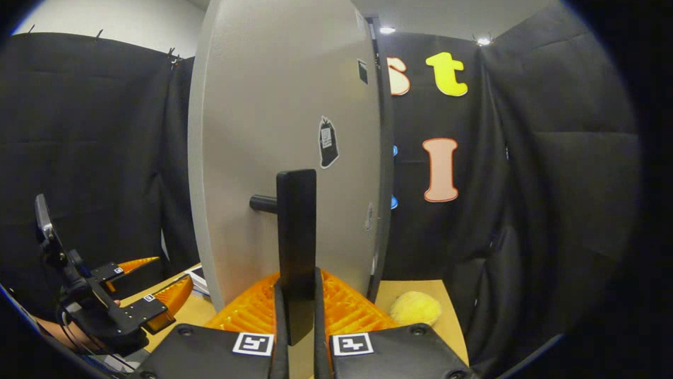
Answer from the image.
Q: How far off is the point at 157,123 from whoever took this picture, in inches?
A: Approximately 39 in.
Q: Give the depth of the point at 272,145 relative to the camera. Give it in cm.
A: That's 13 cm.
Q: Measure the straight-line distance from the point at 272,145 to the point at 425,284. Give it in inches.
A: That's roughly 32 in.
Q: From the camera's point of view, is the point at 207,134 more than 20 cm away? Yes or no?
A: no
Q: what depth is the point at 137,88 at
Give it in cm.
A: The point at 137,88 sits about 78 cm away.
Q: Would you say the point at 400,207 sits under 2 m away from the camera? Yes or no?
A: yes
